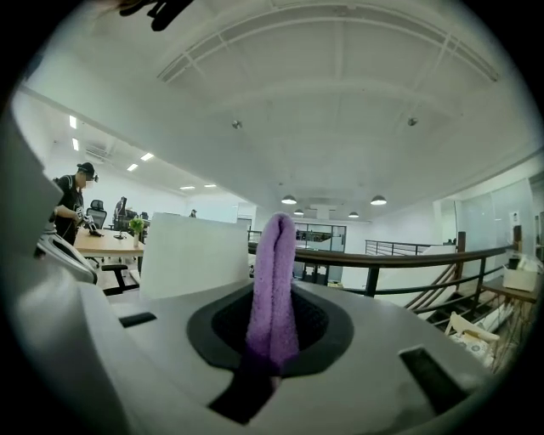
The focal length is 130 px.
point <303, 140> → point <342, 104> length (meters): 1.23
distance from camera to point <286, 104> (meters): 2.05
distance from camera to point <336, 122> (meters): 2.29
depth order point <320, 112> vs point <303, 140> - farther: point <303, 140>
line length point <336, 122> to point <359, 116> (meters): 0.54
